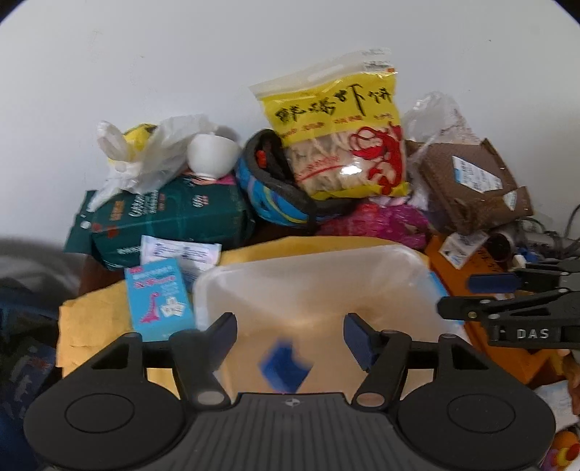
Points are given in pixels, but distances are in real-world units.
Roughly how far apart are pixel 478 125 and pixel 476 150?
0.836ft

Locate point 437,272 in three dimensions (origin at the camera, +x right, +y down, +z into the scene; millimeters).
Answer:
(276, 28, 451)

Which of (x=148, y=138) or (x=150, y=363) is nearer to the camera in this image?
(x=150, y=363)

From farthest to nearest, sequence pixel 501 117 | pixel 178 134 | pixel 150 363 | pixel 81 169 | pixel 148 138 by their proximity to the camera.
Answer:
pixel 501 117 → pixel 81 169 → pixel 178 134 → pixel 148 138 → pixel 150 363

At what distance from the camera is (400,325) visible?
35.6 centimetres

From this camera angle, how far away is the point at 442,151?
0.439 m

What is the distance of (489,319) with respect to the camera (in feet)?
0.460

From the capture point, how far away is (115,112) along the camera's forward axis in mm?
376

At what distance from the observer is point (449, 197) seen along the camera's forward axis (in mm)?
386

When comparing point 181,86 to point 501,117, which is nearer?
point 181,86

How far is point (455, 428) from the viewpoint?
43mm

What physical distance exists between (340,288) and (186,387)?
30.7cm

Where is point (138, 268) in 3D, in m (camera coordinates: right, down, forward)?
(-0.209, 0.015, 0.333)

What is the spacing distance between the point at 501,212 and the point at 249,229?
0.464 metres

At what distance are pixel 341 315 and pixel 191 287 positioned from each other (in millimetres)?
225

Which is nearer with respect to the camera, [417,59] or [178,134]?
[178,134]

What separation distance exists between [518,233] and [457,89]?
408 millimetres

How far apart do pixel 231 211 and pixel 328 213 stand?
17.0 centimetres

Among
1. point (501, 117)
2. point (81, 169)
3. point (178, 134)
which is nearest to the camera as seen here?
point (178, 134)

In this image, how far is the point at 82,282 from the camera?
1.245ft

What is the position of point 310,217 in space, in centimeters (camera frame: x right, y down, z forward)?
(3.6, -7.0, 46.2)

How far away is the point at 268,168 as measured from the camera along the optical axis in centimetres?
43.7

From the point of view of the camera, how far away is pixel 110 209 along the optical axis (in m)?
0.381
